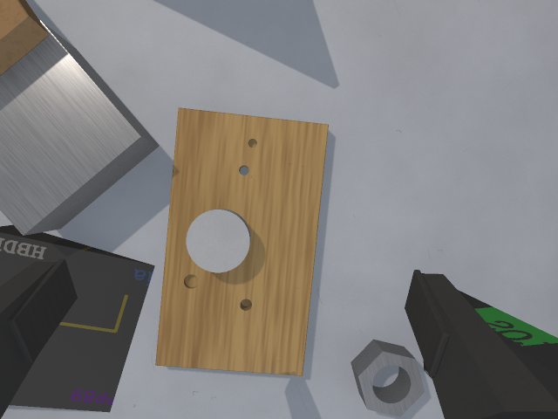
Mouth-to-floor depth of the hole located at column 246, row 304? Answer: roughly 0.8 cm
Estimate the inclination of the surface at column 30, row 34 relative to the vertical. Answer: roughly 28°
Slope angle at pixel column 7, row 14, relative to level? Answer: roughly 28°
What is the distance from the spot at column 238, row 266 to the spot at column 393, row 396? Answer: roughly 11.0 cm
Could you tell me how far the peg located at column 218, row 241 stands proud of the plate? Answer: roughly 1.3 cm
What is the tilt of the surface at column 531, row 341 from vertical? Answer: roughly 0°
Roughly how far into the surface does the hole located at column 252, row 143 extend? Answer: roughly 0.3 cm
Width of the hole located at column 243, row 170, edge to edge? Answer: roughly 0.5 cm
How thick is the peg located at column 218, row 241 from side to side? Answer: roughly 3.1 cm
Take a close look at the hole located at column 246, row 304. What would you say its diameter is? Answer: roughly 0.6 cm
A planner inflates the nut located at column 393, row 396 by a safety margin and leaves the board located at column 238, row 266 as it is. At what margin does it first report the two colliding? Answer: roughly 2.8 cm
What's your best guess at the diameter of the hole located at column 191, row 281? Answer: roughly 0.8 cm
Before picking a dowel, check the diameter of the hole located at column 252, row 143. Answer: roughly 0.5 cm
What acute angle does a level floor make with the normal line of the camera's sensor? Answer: roughly 86°
